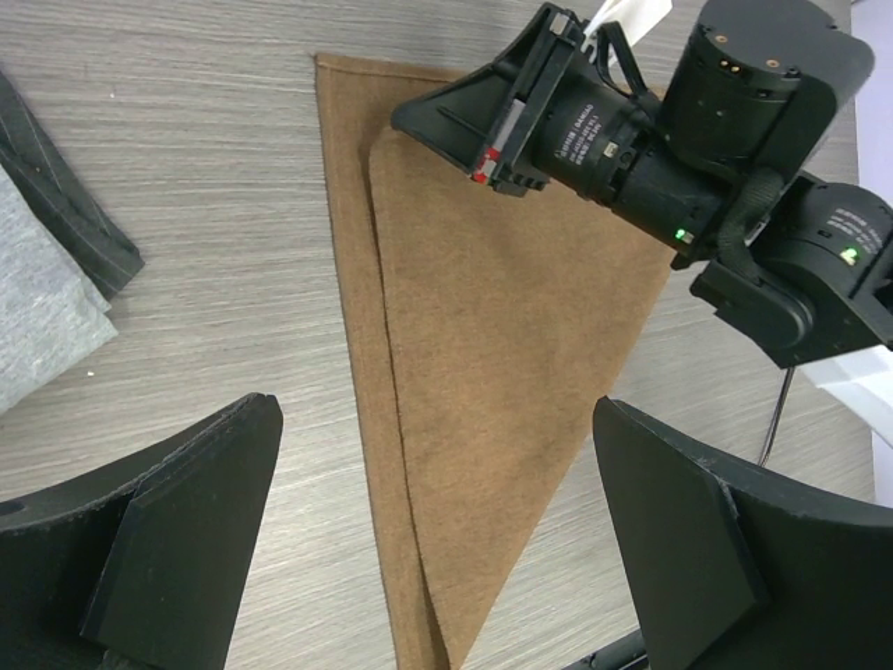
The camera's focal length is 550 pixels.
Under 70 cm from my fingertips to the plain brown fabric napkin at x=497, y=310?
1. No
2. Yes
2
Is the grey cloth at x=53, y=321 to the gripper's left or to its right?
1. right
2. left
2
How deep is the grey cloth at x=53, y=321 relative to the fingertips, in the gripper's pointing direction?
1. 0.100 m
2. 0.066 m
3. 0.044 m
1
